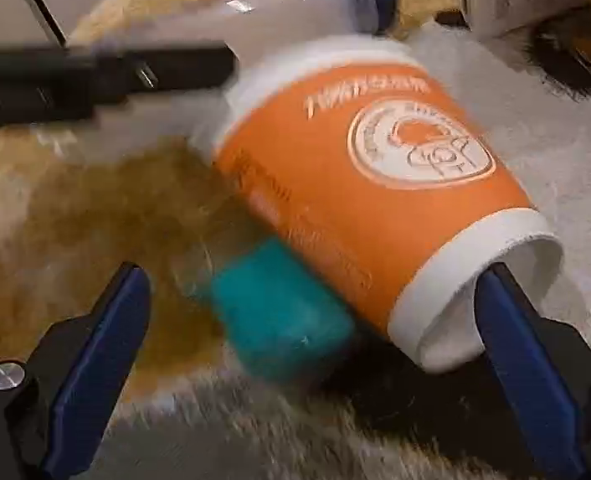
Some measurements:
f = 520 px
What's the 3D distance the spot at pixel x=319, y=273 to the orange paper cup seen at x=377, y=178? 1.3 inches.
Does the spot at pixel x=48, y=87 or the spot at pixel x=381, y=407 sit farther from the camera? The spot at pixel x=381, y=407.
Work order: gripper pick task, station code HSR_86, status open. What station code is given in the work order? HSR_86
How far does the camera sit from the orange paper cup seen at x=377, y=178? 5.3 inches.
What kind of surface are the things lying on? They are on a mottled surface in patches of brown, grey and black, though it is too blurry to tell what it is made of.
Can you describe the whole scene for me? An orange and white paper cup with a round white logo lies tipped over, with its open end near one of the gripper's blue and black fingers. A teal block-like object sits beside it, and a dark bar and a blurry pale item are at the upper left. The surface underneath is a patchy mix of brown, grey and black.
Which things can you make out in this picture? There is a paper cup, a teal block-like object, a blurry clear or whitish item with a dark bar in front of it, and the blue and black fingers of a gripper.
